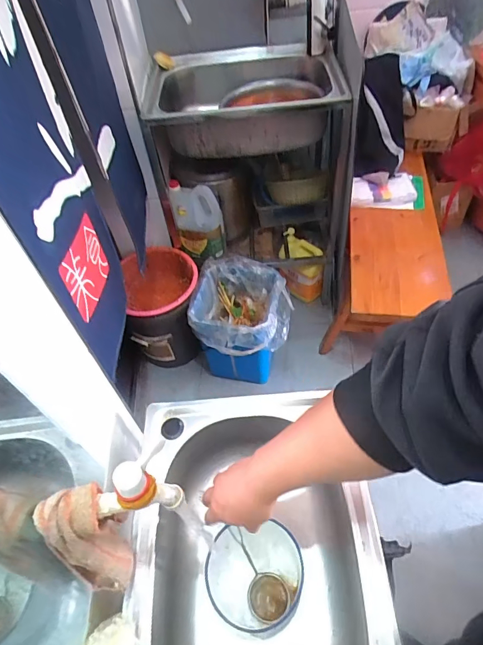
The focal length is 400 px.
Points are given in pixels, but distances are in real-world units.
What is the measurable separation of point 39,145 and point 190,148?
0.64 m

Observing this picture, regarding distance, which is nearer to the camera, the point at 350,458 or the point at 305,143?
the point at 350,458

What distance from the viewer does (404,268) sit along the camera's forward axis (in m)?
1.28

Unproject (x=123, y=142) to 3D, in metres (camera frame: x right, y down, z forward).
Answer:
(-0.337, -0.515, 1.159)

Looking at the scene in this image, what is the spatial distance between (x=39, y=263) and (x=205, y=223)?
0.82m

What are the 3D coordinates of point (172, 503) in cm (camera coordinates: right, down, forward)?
(-7.1, 18.5, 41.4)

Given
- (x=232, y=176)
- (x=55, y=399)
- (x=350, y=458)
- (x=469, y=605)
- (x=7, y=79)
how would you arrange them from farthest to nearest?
(x=232, y=176) > (x=469, y=605) > (x=55, y=399) > (x=7, y=79) > (x=350, y=458)

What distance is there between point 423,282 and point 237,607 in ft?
3.46

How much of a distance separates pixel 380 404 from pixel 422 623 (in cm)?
107.5

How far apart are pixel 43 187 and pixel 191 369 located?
39.37 inches

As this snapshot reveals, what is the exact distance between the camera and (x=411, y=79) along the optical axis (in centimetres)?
144.2

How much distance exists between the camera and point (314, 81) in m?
1.29

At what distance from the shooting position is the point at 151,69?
1271 millimetres

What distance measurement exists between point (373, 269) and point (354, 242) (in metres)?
0.27

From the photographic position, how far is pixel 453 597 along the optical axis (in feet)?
3.49

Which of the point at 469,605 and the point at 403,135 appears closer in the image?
the point at 469,605

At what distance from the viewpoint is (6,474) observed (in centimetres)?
73.6

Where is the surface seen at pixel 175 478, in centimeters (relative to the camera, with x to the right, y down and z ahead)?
(-12.3, 28.8, 74.7)

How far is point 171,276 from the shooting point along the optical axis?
4.769 ft

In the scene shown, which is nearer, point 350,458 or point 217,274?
point 350,458

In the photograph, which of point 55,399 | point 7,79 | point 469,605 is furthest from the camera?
point 469,605

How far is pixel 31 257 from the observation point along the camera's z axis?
2.047ft

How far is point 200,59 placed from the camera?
1.26 metres
